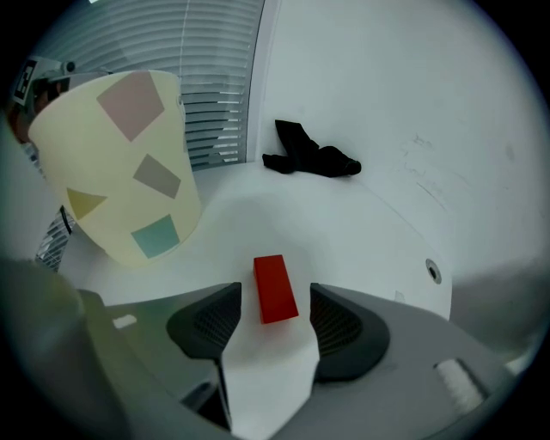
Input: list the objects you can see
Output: A red block, a pale patterned bin, a crumpled black cloth-like item, a white table, window blinds and the gripper's two fingers.
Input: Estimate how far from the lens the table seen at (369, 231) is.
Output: 0.220 m
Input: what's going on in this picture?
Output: A gripper is pointed at a small block on a white table, with a patterned bin and a crumpled dark item farther back near some blinds.
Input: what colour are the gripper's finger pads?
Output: black
